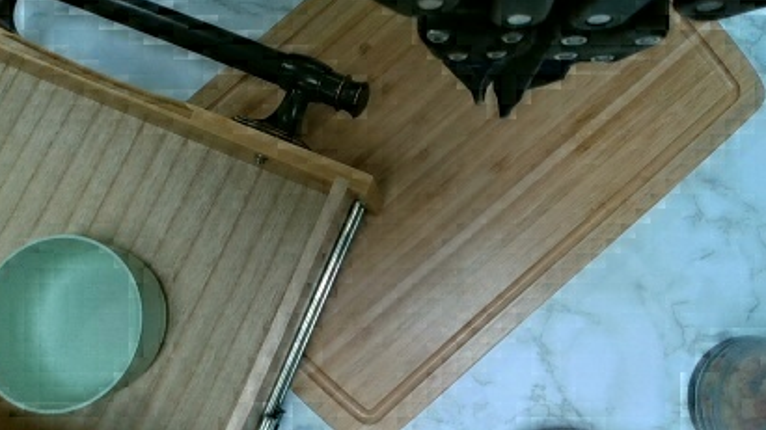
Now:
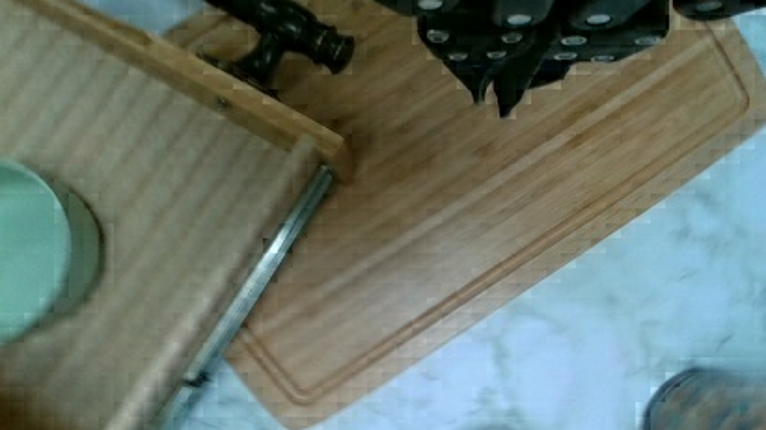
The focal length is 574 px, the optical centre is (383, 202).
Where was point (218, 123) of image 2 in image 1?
[254, 174]
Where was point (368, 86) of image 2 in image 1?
[385, 121]
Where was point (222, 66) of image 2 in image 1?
[254, 124]
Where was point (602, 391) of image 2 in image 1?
[643, 374]
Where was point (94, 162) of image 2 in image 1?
[147, 226]
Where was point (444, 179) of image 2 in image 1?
[467, 197]
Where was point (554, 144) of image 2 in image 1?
[564, 150]
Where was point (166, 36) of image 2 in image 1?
[197, 98]
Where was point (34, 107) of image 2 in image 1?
[86, 182]
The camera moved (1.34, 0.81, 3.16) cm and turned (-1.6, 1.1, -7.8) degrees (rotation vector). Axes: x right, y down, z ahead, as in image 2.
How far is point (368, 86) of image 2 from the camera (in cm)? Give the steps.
In image 1: (385, 121)
Lens distortion: small
Without the rotation = (385, 121) rotated by (1.6, -1.1, 7.8) degrees = (386, 105)
Shift in y = 105 − 86 = 19 px
Pixels from centre = 105 − 202 = -97 px
Depth = (focal length × move down − pixels from centre × move ahead) ÷ shift = (574 × 0.81 − (-97) × 3.16) ÷ 19 = (464.94 − (-306.52)) ÷ 19 = 771.46 ÷ 19 = 40.6 cm
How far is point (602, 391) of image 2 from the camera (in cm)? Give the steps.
In image 1: (643, 374)
Lens distortion: small
Without the rotation = (643, 374) rotated by (1.6, -1.1, 7.8) degrees = (604, 388)
Shift in y = 388 − 391 = -3 px, too small to triangulate
Estimated depth ≈ 38.8 cm
